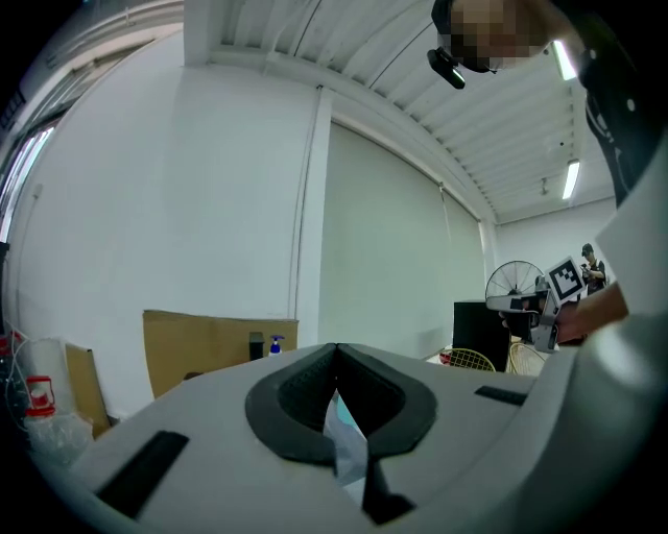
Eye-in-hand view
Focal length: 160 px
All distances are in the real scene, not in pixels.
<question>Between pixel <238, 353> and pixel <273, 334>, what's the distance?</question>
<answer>151 millimetres</answer>
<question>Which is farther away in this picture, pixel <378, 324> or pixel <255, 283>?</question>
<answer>pixel <378, 324></answer>
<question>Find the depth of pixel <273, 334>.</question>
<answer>544 millimetres</answer>
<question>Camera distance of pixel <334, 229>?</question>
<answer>958 millimetres</answer>
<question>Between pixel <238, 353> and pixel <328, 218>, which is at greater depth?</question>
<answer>pixel <328, 218></answer>
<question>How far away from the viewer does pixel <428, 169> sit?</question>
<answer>1576 millimetres</answer>
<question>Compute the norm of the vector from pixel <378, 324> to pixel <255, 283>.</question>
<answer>834 millimetres</answer>
